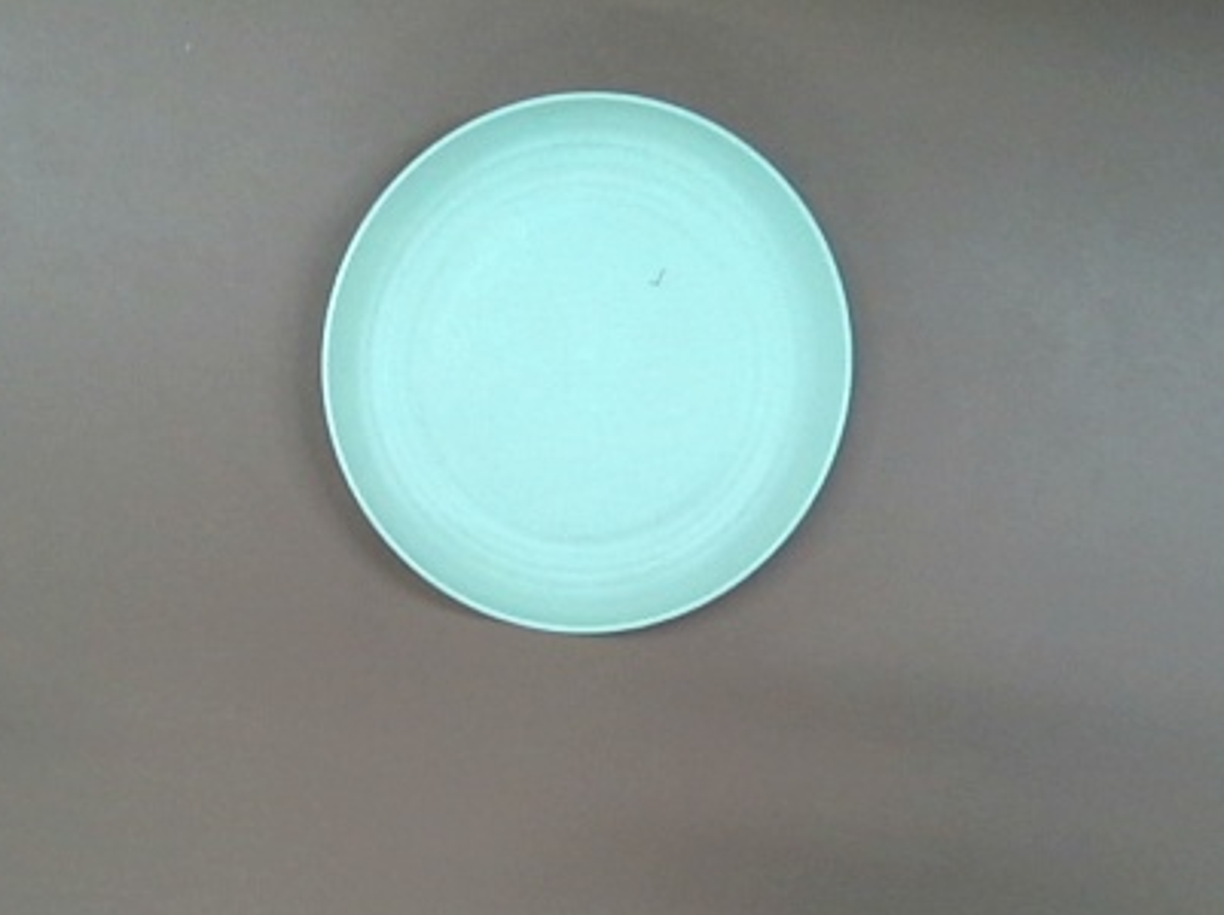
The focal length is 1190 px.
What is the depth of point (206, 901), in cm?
58.0
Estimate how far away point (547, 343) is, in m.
0.517
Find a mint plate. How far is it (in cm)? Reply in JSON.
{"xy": [587, 361], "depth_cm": 51.8}
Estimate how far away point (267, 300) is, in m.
0.519
